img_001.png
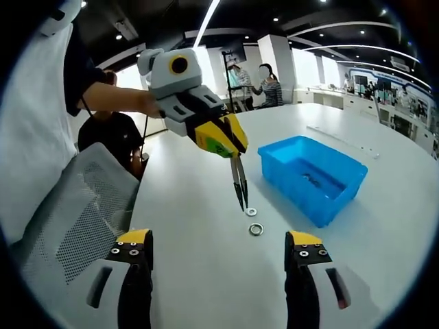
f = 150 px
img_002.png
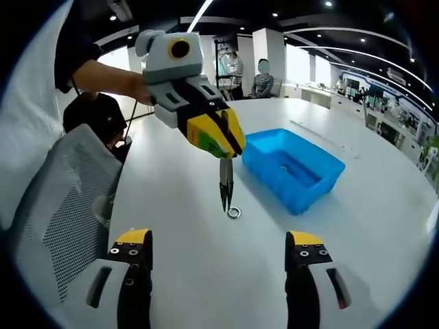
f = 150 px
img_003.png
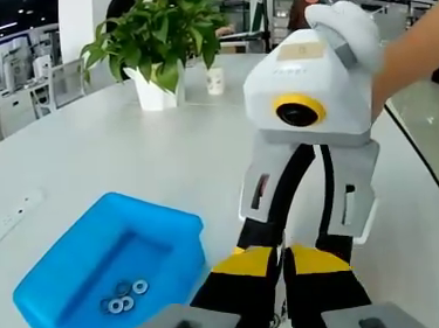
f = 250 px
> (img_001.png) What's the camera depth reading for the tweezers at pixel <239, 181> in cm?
about 16.7 centimetres
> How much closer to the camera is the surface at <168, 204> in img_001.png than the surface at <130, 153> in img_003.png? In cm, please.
20.6 centimetres
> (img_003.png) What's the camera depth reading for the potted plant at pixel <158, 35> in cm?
about 44.5 centimetres
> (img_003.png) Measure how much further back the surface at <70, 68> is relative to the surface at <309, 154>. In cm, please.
about 182.5 centimetres
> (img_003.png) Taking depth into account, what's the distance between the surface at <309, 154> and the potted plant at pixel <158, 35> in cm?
about 42.0 centimetres
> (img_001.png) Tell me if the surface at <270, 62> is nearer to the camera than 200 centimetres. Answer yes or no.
no
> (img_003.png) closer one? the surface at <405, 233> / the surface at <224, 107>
the surface at <405, 233>
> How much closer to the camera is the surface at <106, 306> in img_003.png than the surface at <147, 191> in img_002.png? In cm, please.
5.0 centimetres
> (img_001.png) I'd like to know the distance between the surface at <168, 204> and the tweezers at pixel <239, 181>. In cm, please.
about 14.5 centimetres
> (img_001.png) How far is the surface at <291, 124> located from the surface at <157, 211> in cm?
about 53.5 centimetres
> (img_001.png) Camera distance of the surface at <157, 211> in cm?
about 22.8 centimetres
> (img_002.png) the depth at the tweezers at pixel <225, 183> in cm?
about 14.4 centimetres
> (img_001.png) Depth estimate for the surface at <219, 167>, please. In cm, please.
about 32.4 centimetres
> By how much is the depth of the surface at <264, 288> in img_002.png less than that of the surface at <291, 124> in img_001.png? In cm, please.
40.0 centimetres
